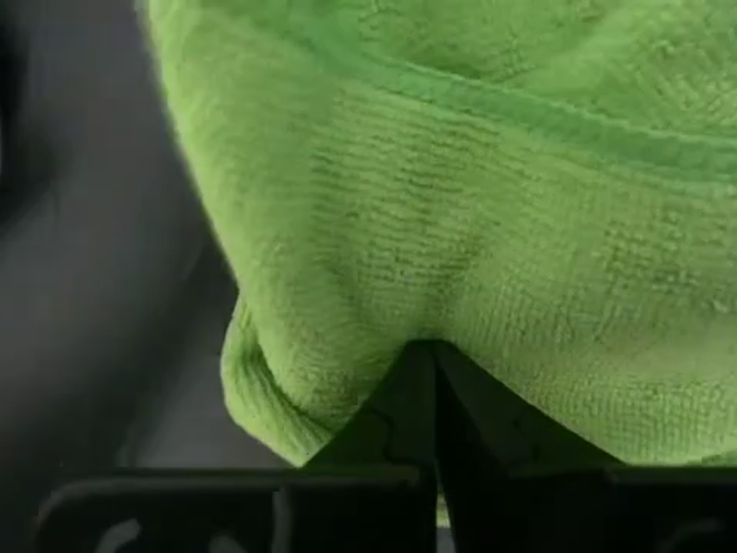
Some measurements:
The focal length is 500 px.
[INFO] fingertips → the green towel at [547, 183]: 0.046 m.
